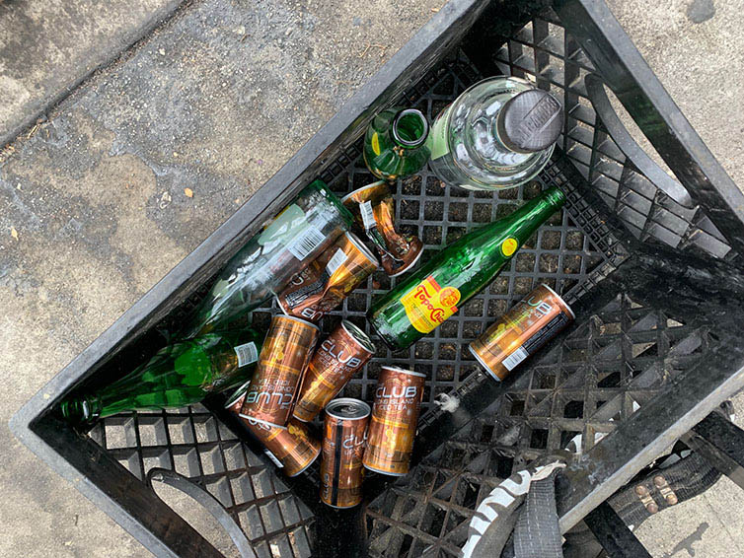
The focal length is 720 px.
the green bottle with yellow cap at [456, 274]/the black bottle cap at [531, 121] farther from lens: the green bottle with yellow cap
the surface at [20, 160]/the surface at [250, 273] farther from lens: the surface at [20, 160]
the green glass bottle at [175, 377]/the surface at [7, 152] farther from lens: the surface at [7, 152]
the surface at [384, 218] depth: 678 mm
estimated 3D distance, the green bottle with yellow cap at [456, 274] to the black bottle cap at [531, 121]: 245 mm
